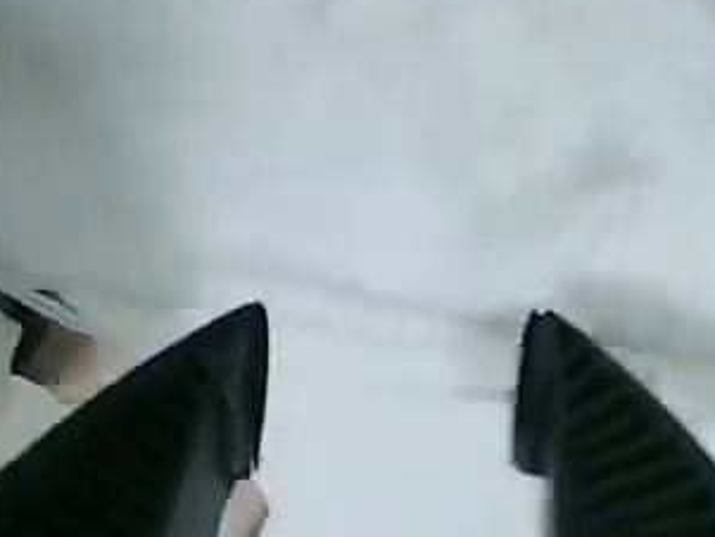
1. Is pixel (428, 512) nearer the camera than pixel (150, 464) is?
No.
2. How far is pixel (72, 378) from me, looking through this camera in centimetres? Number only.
21.5
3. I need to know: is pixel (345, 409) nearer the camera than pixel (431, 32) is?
No.
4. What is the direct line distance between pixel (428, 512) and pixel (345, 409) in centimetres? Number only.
3.1
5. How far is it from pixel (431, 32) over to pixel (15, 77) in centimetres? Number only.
7.1
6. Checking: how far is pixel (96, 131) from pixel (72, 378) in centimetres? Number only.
5.7
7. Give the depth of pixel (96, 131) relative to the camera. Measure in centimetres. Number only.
18.4
